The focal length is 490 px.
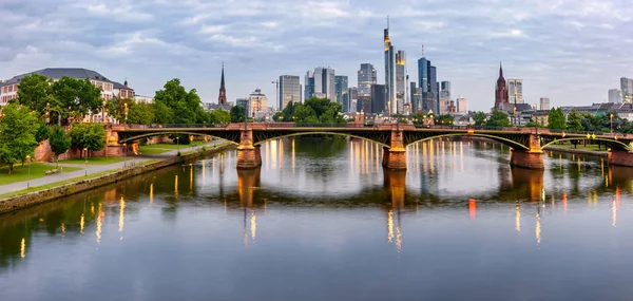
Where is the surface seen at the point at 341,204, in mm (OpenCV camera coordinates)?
(2867, 6222, 56250)

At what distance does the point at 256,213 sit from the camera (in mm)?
50406

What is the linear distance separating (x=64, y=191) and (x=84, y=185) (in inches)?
195

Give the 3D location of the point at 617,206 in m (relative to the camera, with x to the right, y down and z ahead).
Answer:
(34.48, 6.40, 55.69)

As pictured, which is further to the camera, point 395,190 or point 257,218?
point 395,190

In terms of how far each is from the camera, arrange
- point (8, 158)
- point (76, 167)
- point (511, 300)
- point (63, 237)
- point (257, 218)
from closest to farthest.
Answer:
point (511, 300)
point (63, 237)
point (257, 218)
point (8, 158)
point (76, 167)

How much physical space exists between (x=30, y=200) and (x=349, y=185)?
135 feet

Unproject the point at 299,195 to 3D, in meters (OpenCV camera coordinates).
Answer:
(-2.23, 5.81, 62.25)

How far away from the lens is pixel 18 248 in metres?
35.7

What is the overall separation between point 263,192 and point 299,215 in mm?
15820

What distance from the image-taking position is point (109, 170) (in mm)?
71062

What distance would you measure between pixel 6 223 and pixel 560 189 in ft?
217

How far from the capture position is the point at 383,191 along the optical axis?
216ft

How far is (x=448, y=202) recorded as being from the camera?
5797 centimetres

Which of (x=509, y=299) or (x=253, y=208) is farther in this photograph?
(x=253, y=208)

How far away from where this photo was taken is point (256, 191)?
214ft

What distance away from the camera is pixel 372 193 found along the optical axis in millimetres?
63844

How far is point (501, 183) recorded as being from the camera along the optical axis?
7450cm

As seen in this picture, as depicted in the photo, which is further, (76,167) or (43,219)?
(76,167)

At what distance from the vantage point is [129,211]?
165 ft

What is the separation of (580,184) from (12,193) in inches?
2909

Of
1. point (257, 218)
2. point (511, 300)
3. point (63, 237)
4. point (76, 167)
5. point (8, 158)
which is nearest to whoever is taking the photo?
point (511, 300)

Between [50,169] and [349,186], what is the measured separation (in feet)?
137
